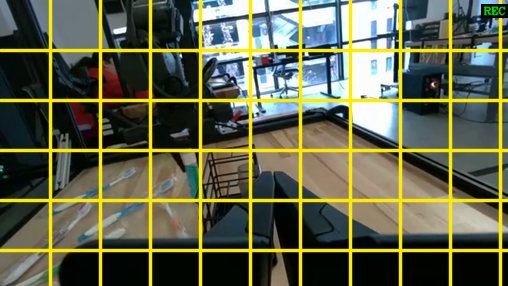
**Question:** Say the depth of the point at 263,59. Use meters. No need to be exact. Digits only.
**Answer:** 4.0

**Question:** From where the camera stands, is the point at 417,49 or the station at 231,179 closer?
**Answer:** station at 231,179

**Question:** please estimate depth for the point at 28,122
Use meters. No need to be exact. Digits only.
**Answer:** 2.7

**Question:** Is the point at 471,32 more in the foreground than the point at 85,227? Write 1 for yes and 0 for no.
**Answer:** 0

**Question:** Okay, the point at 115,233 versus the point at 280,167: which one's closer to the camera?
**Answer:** point at 115,233

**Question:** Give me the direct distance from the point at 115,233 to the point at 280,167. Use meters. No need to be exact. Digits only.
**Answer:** 0.3

